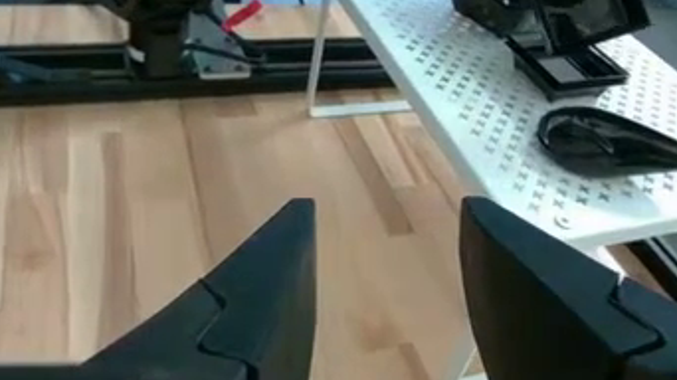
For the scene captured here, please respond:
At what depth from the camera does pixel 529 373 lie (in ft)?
0.27

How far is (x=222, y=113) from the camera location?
60.9cm

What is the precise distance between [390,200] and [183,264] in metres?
0.18

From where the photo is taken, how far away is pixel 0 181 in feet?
1.64

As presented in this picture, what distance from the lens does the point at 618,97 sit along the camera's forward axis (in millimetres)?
446

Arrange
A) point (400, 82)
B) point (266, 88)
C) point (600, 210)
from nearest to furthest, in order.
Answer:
point (600, 210) < point (400, 82) < point (266, 88)

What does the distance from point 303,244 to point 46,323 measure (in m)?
0.39

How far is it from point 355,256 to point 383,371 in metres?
0.10

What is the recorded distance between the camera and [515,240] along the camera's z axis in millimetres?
88

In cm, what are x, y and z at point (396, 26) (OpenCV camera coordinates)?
(4.3, -12.2, 46.9)

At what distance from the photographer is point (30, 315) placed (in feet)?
1.39

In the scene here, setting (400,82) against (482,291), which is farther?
(400,82)

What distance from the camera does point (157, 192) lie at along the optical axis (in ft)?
1.70

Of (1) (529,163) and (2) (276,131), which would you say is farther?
(2) (276,131)

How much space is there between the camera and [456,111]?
0.40 m

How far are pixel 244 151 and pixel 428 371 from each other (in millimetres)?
250

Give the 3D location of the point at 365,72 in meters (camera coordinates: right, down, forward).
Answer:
(0.028, -0.125, 0.674)

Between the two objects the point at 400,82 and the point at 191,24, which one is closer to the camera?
the point at 400,82

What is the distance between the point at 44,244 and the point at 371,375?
24.7cm

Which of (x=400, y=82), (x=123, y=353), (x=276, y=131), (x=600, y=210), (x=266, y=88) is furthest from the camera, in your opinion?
(x=266, y=88)

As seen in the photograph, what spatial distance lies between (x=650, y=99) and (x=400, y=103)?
268 millimetres

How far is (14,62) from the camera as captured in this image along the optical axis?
0.56 m

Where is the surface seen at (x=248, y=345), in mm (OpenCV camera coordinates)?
(-9, 15, 63)
